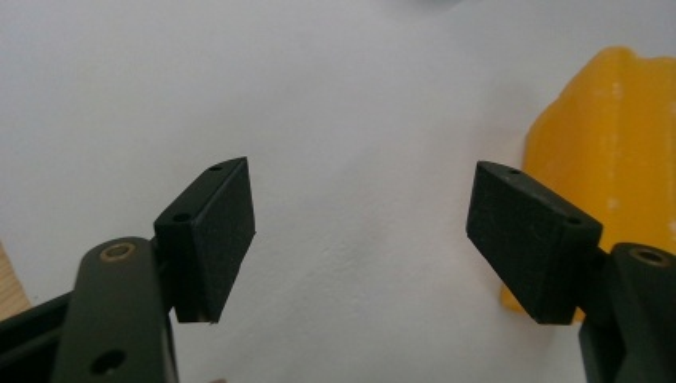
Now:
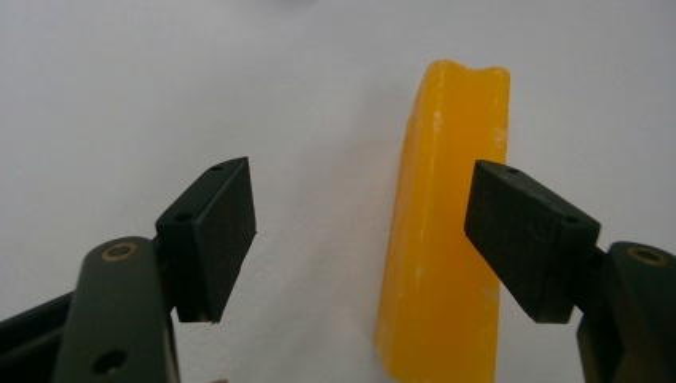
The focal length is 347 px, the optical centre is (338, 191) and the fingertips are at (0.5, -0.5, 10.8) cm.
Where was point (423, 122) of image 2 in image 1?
[591, 100]
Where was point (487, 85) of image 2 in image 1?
[657, 71]
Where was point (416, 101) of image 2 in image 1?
[575, 83]
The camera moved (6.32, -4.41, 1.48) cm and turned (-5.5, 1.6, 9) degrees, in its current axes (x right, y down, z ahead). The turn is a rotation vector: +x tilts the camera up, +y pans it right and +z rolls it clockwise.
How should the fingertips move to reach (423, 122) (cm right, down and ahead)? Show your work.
In image 1: (591, 100)
Lens distortion: small
With the camera's turn undone = (591, 100) rotated by (5.5, -1.6, -9) degrees = (565, 27)
Disparity in x = 565 - 423 = 142 px
Pixels from centre = 565 - 338 = 227 px
Depth = (focal length * move right - pixels from centre * move ahead) / disparity = (347 * 6.32 - 227 * 1.48) / 142 = (2193.04 - 335.96) / 142 = 1857.08 / 142 = 13.1 cm
Right of the camera = (x - centre x) * depth / focal length = (423 - 338) * 13.1 / 347 = 3.2 cm
Down from the camera = (y - centre y) * depth / focal length = (122 - 191) * 13.1 / 347 = -2.6 cm
Offset = (right, down, depth) - fingertips = (3.2, -2.6, 13.1) - (0.5, -0.5, 10.8) = (2.7, -2.1, 2.3) cm
Would the fingertips close on that exact spot? no
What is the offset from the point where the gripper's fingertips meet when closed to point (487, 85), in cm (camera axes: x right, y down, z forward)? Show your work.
In image 1: (657, 71)
Lens distortion: small
With the camera's turn undone = (657, 71) rotated by (5.5, -1.6, -9) degrees = (628, -14)
Disparity in x = 628 - 487 = 141 px
Pixels from centre = 628 - 338 = 290 px
Depth = (focal length * move right - pixels from centre * move ahead) / disparity = (347 * 6.32 - 290 * 1.48) / 141 = (2193.04 - 429.2) / 141 = 1763.84 / 141 = 12.5 cm
Right of the camera = (x - centre x) * depth / focal length = (487 - 338) * 12.5 / 347 = 5.4 cm
Down from the camera = (y - centre y) * depth / focal length = (85 - 191) * 12.5 / 347 = -3.8 cm
Offset = (right, down, depth) - fingertips = (5.4, -3.8, 12.5) - (0.5, -0.5, 10.8) = (4.9, -3.3, 1.7) cm
Would the fingertips close on that exact spot? no
